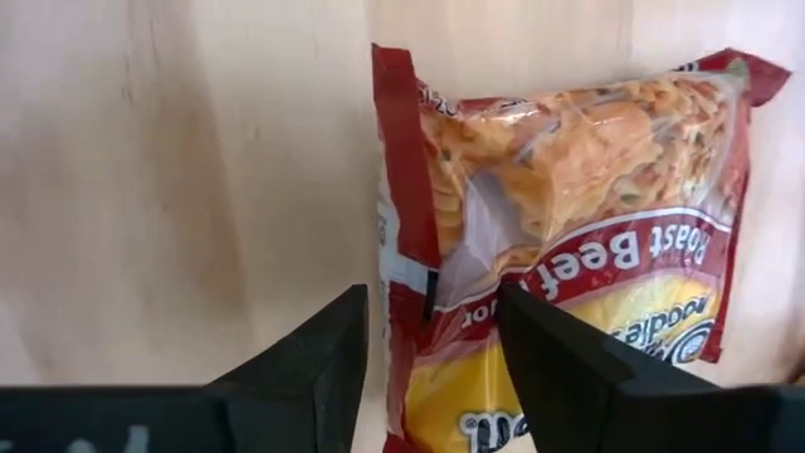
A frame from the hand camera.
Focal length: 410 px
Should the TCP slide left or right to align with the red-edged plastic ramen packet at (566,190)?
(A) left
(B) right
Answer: (B) right
